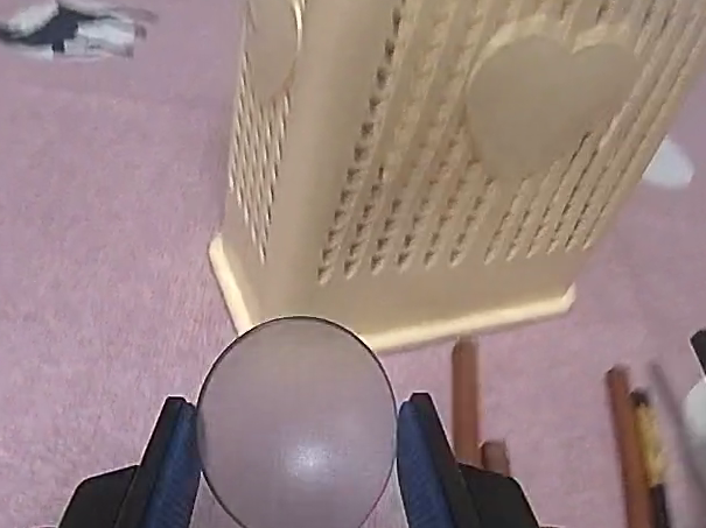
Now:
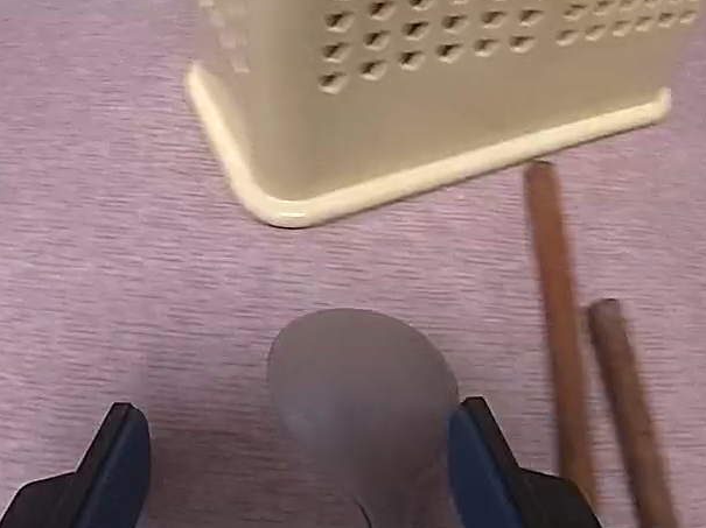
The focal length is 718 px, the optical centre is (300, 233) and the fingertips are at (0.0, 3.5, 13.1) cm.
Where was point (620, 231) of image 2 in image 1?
[517, 394]
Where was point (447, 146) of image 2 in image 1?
[399, 322]
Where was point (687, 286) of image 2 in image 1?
[563, 437]
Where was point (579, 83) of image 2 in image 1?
[499, 283]
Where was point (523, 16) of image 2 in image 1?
[459, 238]
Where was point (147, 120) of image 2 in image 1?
[179, 274]
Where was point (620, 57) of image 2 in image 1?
[530, 267]
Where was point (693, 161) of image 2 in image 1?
[586, 346]
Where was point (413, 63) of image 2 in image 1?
[379, 265]
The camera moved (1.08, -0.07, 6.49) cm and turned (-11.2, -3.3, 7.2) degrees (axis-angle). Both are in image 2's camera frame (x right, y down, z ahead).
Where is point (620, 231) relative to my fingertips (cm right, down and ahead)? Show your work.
Match in image 1: (517, 394)
Lens distortion: too large to triangulate
Estimated depth: about 16.3 cm
Right of the camera: about 7.8 cm
Down from the camera: about -0.1 cm
Offset = (right, down, depth) - fingertips = (7.8, -0.1, 16.3) - (0.0, 3.5, 13.1) = (7.8, -3.6, 3.2) cm
Between the fingers? no
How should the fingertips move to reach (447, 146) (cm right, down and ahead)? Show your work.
Match in image 1: (399, 322)
Lens distortion: too large to triangulate
Estimated depth: about 16.3 cm
Right of the camera = (x - centre x) * depth / focal length = (447 - 300) * 16.3 / 718 = 3.3 cm
Down from the camera = (y - centre y) * depth / focal length = (146 - 233) * 16.3 / 718 = -2.0 cm
Offset = (right, down, depth) - fingertips = (3.3, -2.0, 16.3) - (0.0, 3.5, 13.1) = (3.3, -5.5, 3.2) cm
Between the fingers? no
